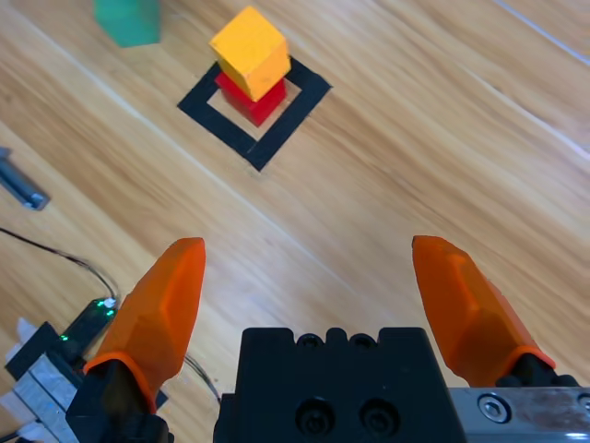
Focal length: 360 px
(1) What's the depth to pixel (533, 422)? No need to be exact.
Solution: 71 mm.
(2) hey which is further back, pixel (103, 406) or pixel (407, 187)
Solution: Pixel (407, 187).
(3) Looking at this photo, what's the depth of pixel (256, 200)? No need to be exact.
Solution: 324 mm.
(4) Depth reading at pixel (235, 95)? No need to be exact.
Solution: 295 mm.
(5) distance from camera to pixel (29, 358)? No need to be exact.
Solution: 323 mm.
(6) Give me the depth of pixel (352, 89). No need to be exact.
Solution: 327 mm.
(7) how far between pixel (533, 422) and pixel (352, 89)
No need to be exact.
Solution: 305 mm.
